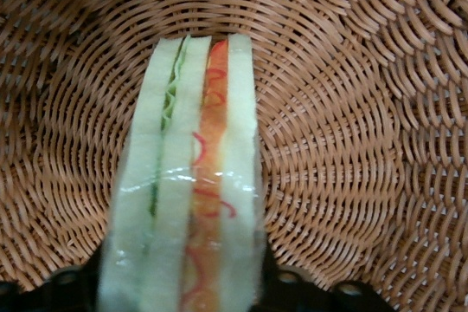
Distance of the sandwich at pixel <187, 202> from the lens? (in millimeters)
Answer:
118 millimetres
